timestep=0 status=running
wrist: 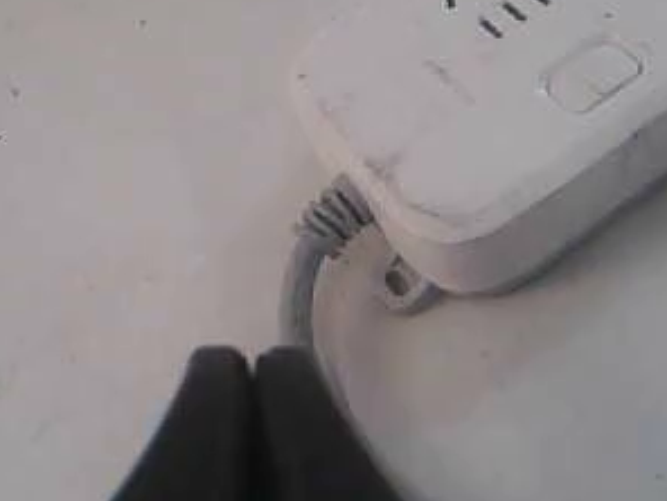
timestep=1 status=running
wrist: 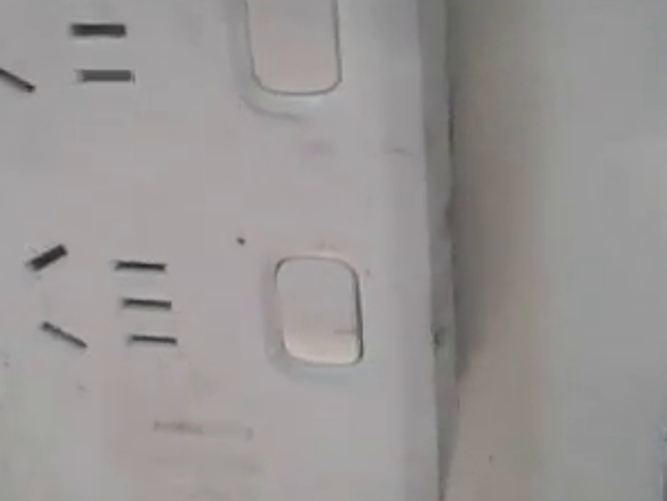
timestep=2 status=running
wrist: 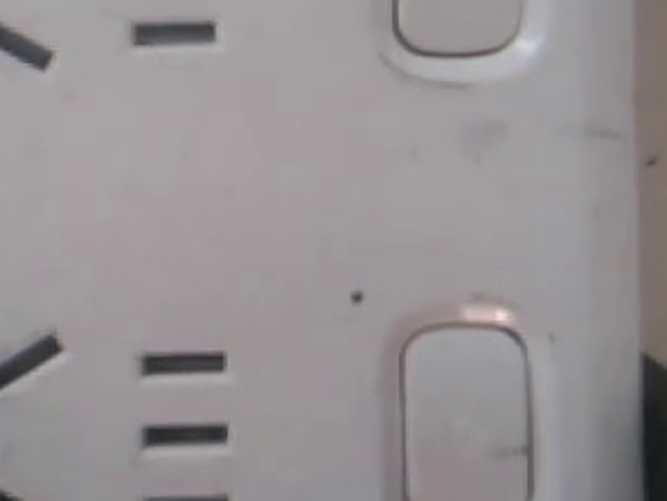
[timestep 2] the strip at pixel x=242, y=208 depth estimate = 0.090 metres
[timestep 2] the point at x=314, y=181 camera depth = 0.090 metres
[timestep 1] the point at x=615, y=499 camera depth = 0.197 metres
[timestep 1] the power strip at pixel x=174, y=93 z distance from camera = 0.138 metres
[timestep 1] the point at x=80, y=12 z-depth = 0.134 metres
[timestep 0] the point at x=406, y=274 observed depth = 0.238 metres
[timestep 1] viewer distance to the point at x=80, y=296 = 0.158 metres
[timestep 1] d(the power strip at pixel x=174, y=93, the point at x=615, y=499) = 0.108 metres
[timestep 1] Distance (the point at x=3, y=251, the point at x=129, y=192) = 0.024 metres
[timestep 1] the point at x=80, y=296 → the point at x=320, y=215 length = 0.040 metres
